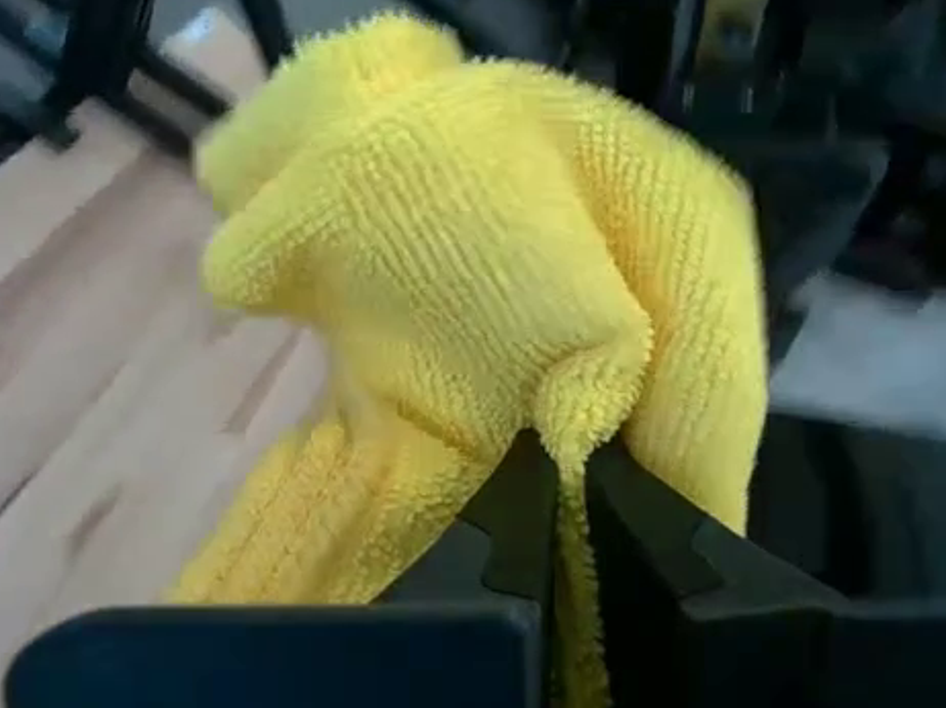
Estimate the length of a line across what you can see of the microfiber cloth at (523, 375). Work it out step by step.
Physical span ≈ 9.2 cm
Edges: (206, 284), (756, 443)
Span in the image = √((756 - 206)² + (443 - 284)²) = 573 px
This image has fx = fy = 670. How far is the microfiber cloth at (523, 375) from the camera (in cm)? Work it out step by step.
Depth = focal length × physical span / span in the image = 670 × 9.2 / 573 = 10.8 cm
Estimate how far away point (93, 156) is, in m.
0.467
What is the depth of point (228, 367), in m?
0.465
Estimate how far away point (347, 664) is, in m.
0.034
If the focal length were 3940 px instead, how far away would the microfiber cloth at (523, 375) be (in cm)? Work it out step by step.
Depth = focal length × physical span / span in the image = 3940 × 9.2 / 573 = 63.3 cm
